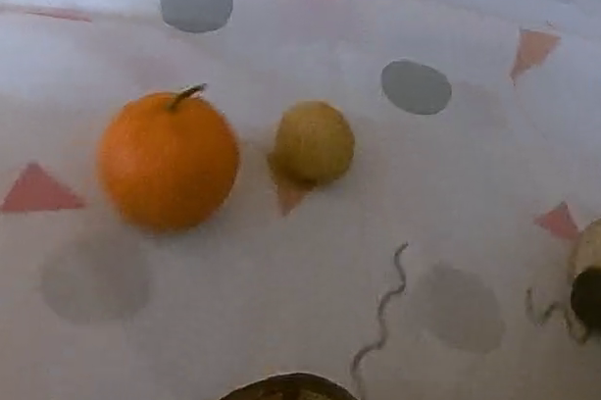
### To grasp the small tan round fruit seen at (315,143), what opening width is needed, in millimeters? Leave out the unit.
24

### Depth of the small tan round fruit seen at (315,143) from the viewer, in millimeters? Leave out the unit.
182

